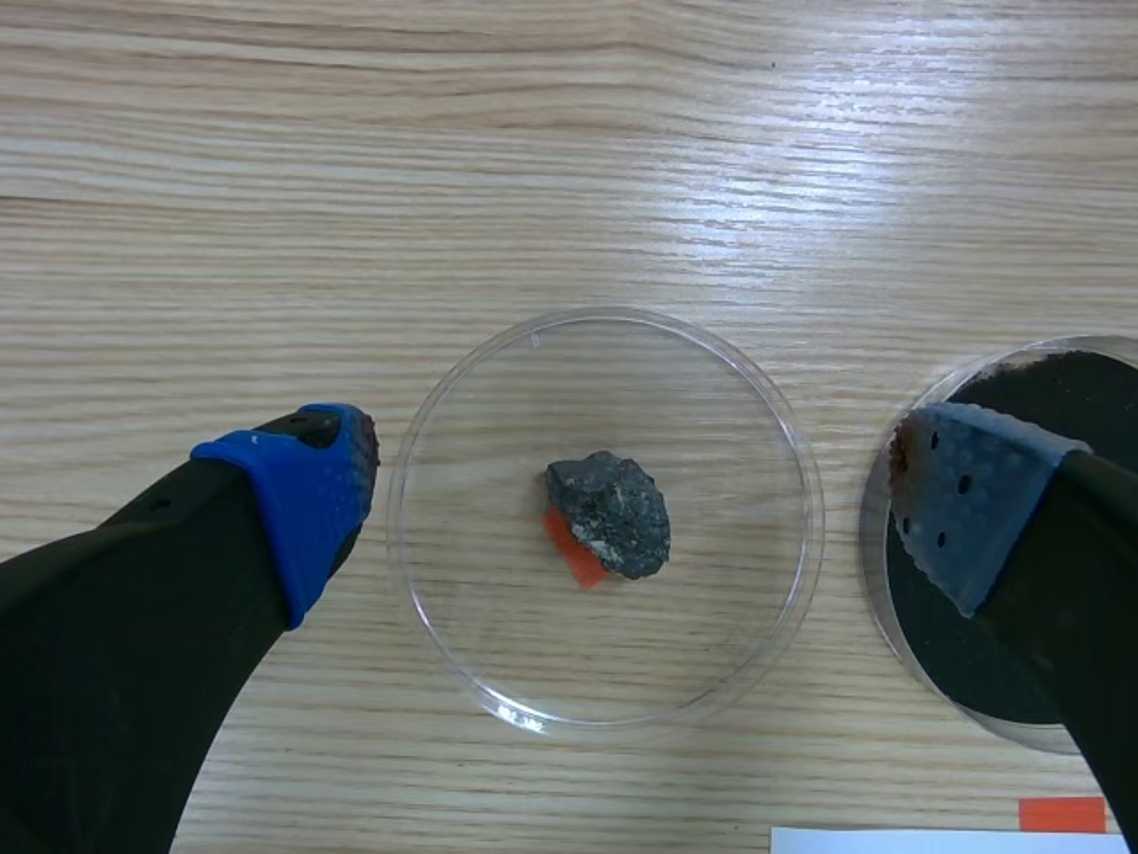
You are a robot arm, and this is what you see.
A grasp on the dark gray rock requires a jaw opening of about 2.1 centimeters.
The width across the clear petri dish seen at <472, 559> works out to 9.6 centimeters.
